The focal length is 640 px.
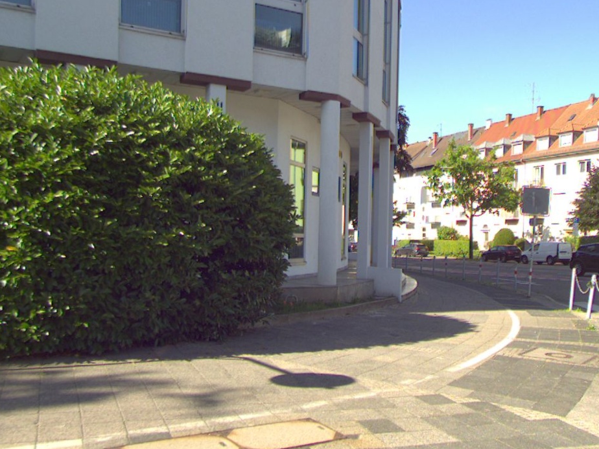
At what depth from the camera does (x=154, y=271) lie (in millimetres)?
7153

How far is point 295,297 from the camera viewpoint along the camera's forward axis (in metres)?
11.9

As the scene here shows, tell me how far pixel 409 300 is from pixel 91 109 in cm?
905

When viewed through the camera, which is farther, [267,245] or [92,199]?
[267,245]

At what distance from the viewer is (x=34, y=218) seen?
253 inches

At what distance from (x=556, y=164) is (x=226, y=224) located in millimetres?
64917

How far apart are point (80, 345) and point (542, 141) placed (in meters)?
69.3

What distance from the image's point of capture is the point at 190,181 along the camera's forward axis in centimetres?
762

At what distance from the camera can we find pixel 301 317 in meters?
10.4

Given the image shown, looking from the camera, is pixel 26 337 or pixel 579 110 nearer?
pixel 26 337

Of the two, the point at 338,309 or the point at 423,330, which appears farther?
the point at 338,309

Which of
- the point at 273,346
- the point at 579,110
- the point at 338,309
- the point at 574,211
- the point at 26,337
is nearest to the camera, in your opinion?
the point at 26,337

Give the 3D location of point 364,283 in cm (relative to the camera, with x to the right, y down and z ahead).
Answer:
(140, 123, 1383)

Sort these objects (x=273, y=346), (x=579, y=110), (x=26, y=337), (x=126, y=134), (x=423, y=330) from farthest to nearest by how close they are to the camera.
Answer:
(x=579, y=110)
(x=423, y=330)
(x=273, y=346)
(x=126, y=134)
(x=26, y=337)

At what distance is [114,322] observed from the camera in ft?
22.8

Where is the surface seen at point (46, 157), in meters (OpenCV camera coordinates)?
(-2.57, -0.66, 6.55)

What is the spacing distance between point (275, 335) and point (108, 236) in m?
2.79

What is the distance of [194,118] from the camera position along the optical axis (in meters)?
7.74

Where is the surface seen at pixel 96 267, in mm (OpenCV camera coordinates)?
(-2155, 437, 6784)

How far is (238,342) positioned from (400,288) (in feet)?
23.6

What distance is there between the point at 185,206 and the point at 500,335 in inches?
199

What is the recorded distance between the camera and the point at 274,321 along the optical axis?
32.2ft

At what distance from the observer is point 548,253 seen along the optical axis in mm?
50436
